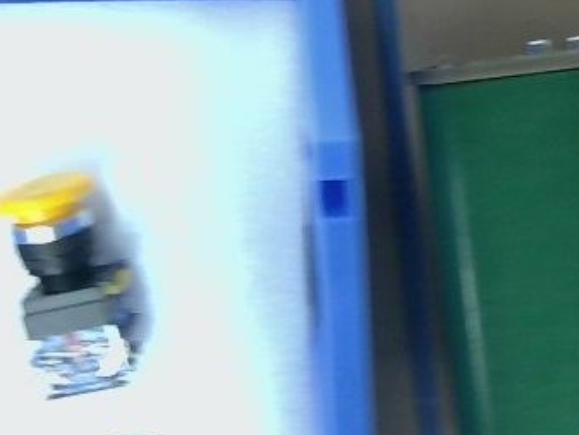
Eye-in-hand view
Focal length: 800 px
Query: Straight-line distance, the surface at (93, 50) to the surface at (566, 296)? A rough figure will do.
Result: 199 mm
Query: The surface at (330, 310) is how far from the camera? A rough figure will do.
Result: 216 mm
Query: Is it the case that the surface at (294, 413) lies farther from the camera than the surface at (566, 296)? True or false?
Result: true
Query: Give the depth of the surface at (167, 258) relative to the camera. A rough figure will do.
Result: 324 mm
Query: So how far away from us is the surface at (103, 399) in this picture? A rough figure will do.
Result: 337 mm
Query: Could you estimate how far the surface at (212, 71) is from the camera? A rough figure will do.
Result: 308 mm
